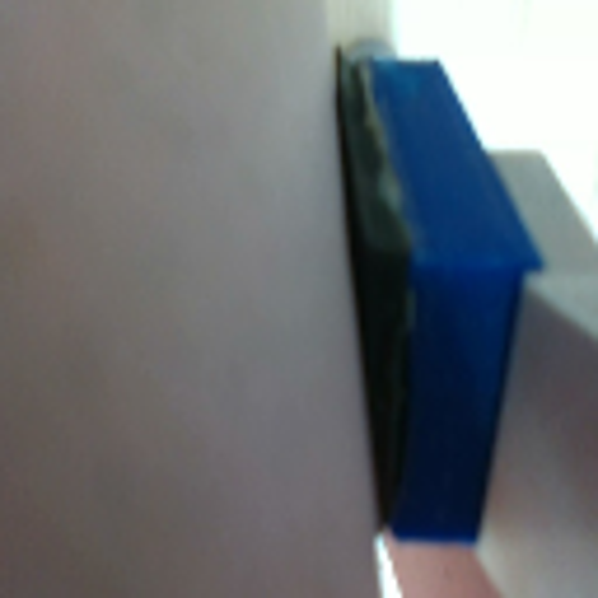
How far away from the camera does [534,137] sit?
60.0 cm

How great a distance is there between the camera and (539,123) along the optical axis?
59.5 cm

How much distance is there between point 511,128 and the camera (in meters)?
0.599

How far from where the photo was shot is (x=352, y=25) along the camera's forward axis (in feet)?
1.913

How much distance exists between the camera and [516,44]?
22.61 inches

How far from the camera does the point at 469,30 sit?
0.574 metres

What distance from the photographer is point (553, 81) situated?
581 millimetres
